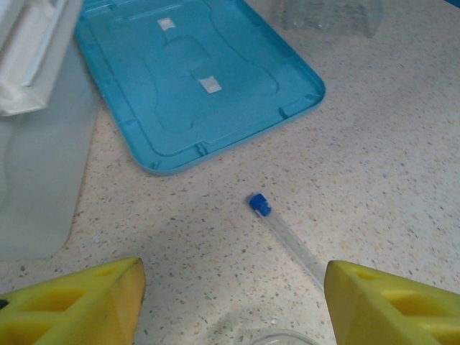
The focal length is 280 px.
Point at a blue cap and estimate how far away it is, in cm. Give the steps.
Position in the image: (257, 203)
Opposite edges: (252, 197), (269, 213)
Size in the image = sqrt((269 - 252)^2 + (213 - 197)^2) = 23 px
Actual size ≈ 2.2 cm
Depth = focal length * actual size / size in the image = 280 * 2.2 / 23 = 26.8 cm
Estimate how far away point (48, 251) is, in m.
0.237
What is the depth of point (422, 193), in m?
0.292
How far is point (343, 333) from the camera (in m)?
0.080
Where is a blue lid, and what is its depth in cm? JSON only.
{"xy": [197, 77], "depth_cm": 35.5}
